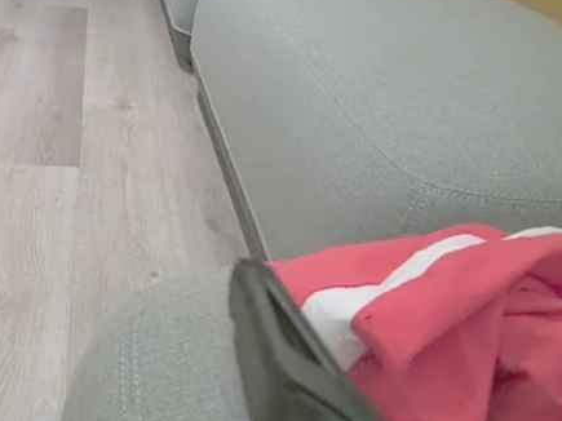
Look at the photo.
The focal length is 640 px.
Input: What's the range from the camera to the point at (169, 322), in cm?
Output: Its depth is about 41.8 cm.
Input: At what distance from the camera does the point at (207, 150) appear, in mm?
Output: Looks like 1405 mm.
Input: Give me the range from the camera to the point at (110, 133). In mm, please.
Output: Somewhere near 1389 mm.
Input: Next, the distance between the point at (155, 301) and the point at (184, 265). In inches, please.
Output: I get 23.4 in.
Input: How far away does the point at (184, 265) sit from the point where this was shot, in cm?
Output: It's 103.3 cm away.
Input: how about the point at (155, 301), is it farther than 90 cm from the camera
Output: No.
